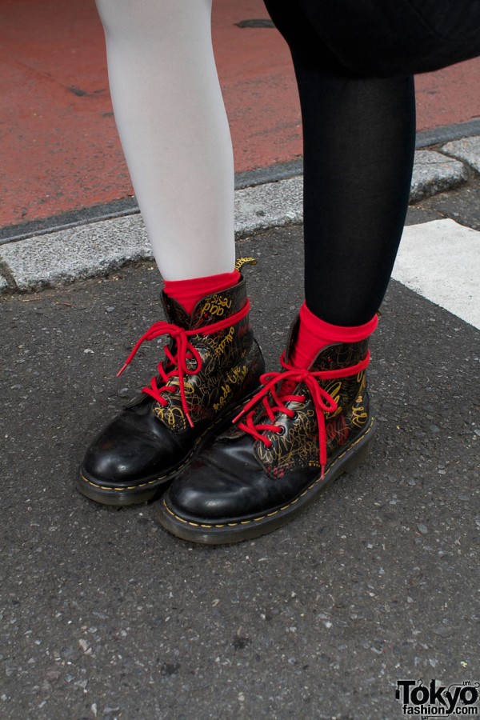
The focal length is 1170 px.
Give me a length estimate for the leather boot with graffiti print at (178, 400). I need it in millimetres. Roughly is fine. Somewhere around 292 mm.
How far into the scene is the red shoelace at (283, 398), counting from the camera (millimetres)? Roughly is fine. The depth is 1182 mm.
I want to know how far the red sock at (324, 336) is from the camera. I need it in millimetres. Roughly is fine. It's roughly 1146 mm from the lens.
Does the width of the leather boot with graffiti print at (178, 400) exceed 50 mm? Yes.
Could you estimate how far the boot's rubber sole at (274, 514) is from the camera (millimetres)? Roughly is fine. About 1166 mm from the camera.
